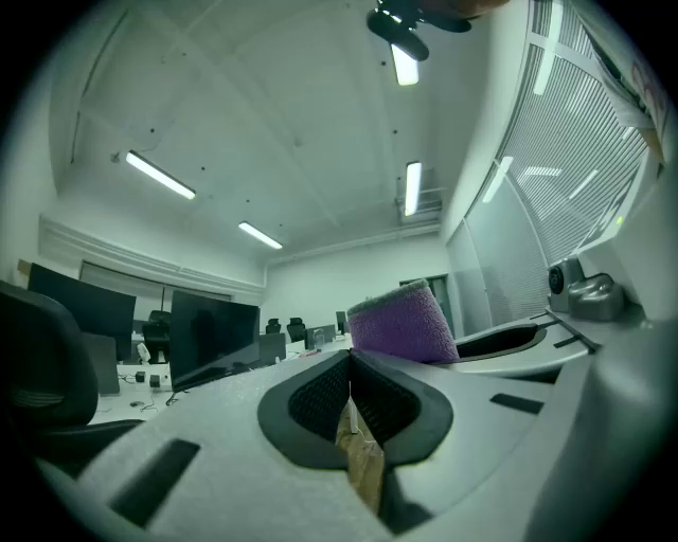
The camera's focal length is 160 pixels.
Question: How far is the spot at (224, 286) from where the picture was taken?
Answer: It's 3.41 meters away.

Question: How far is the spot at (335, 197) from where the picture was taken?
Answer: It's 3.17 meters away.

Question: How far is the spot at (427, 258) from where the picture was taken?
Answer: It's 3.50 meters away.

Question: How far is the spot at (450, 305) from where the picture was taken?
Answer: It's 3.27 meters away.

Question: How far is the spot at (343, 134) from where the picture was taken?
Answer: It's 1.96 meters away.

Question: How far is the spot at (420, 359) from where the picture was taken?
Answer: It's 0.08 meters away.

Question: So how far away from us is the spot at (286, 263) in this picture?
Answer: About 4.53 meters from the camera.

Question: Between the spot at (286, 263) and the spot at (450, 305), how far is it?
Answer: I get 4.46 meters.

